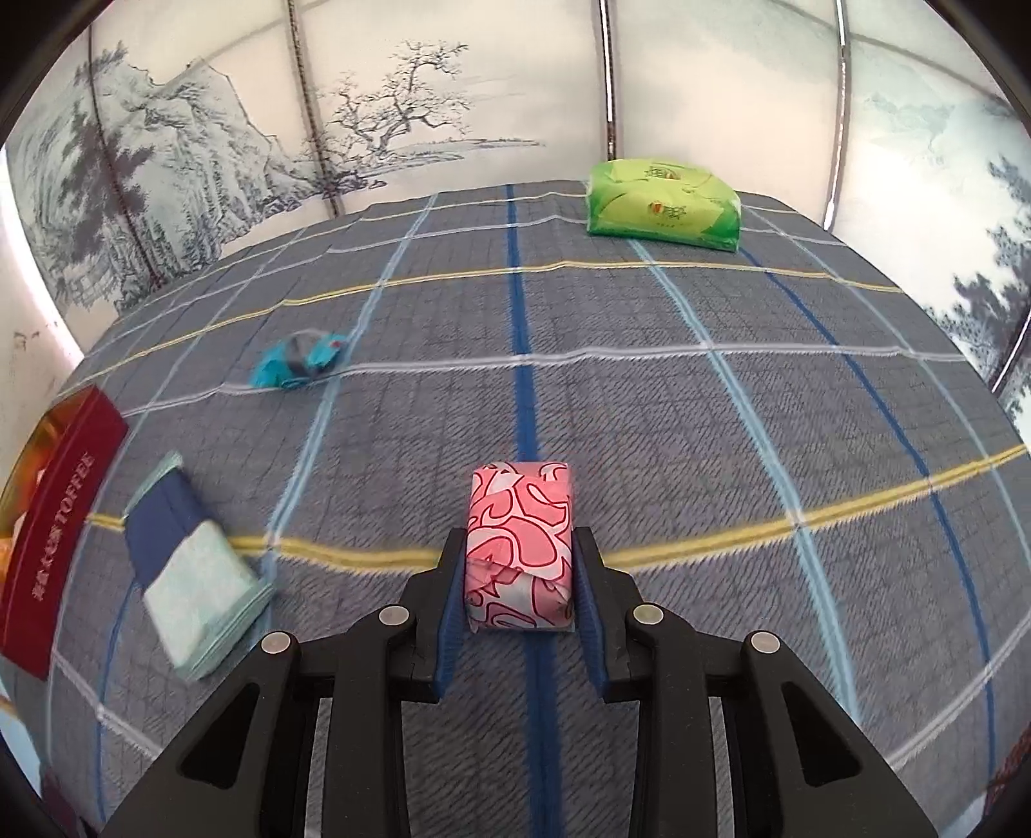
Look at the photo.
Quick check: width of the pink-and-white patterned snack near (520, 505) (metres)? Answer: Roughly 0.029 metres.
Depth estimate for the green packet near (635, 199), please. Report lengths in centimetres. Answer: 27.3 centimetres or so.
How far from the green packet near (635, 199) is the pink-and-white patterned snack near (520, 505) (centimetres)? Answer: roughly 28.2 centimetres
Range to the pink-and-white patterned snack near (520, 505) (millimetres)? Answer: Around 116 millimetres.
